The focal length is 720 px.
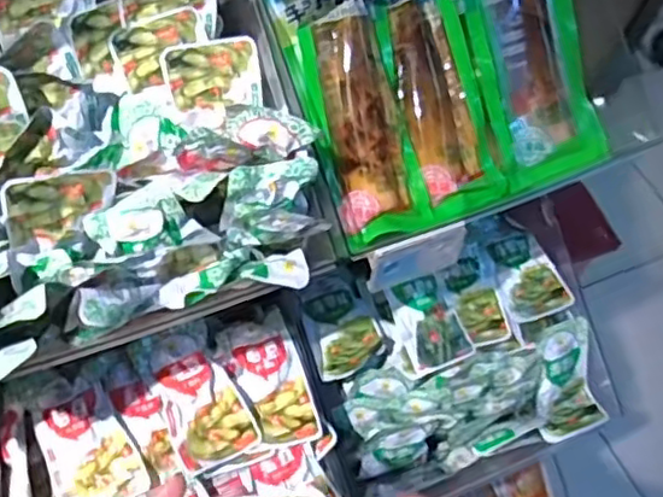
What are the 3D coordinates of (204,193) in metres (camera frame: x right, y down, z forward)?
(-0.085, -0.037, 0.472)

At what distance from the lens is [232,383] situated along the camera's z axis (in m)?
0.625

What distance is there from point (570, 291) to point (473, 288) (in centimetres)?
10.5

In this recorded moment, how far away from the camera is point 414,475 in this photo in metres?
0.751

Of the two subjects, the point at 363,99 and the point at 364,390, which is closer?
the point at 363,99

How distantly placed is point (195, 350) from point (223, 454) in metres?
0.089

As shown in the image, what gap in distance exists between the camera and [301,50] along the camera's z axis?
55.3 cm

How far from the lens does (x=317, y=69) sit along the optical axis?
0.559 m

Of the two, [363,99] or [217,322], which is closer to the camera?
[363,99]

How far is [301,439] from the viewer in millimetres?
633

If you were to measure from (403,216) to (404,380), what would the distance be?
0.224 m

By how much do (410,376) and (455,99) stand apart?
0.920 ft

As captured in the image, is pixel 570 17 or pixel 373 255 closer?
pixel 373 255

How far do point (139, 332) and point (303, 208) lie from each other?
15.0 centimetres

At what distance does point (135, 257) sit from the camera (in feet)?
1.573

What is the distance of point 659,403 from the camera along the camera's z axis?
5.965 ft

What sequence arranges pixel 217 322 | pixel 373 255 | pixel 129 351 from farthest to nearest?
pixel 217 322, pixel 129 351, pixel 373 255

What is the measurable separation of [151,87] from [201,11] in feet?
0.237

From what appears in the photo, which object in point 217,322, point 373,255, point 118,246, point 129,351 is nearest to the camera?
point 118,246

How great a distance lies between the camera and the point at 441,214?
59.7 cm

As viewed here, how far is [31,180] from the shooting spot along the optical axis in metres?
0.434

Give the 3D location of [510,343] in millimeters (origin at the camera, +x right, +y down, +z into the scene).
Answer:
(183, 97, 761)

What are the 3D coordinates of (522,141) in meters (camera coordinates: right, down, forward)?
(0.169, -0.096, 0.648)
